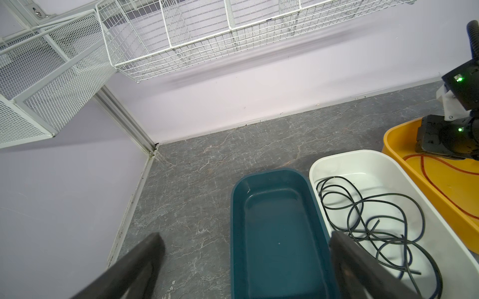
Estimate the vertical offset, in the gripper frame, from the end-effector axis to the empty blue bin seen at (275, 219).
You'd move 21.1 centimetres down.
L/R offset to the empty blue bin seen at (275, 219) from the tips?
About 7.4 centimetres right.
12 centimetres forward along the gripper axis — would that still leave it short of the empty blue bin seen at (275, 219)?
yes
